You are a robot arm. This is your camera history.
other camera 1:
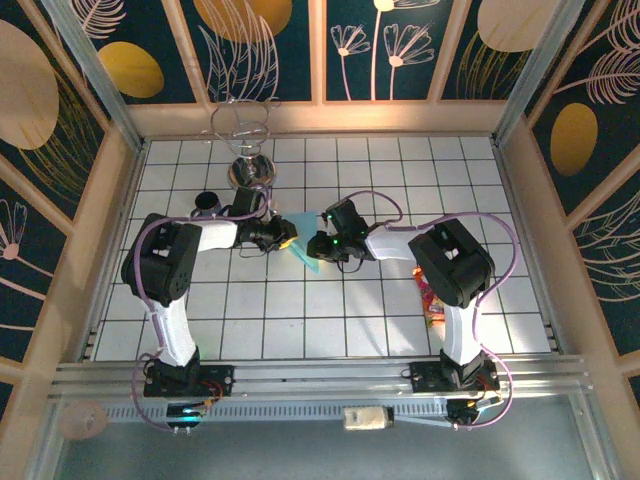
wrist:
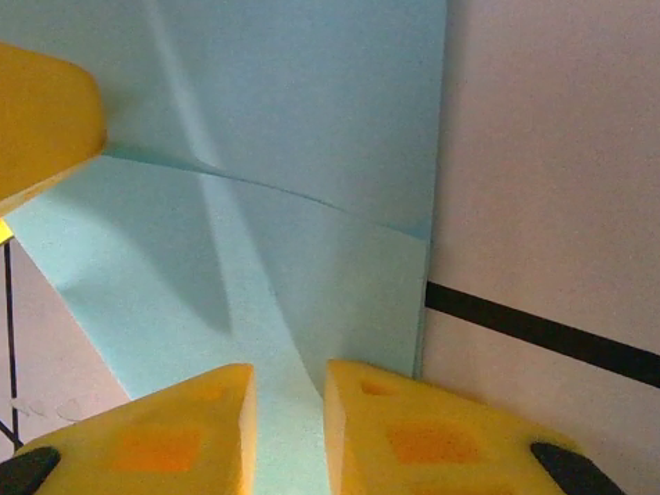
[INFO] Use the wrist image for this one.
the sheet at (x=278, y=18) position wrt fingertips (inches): left: 0.1; up: 2.2; forward: 1.1
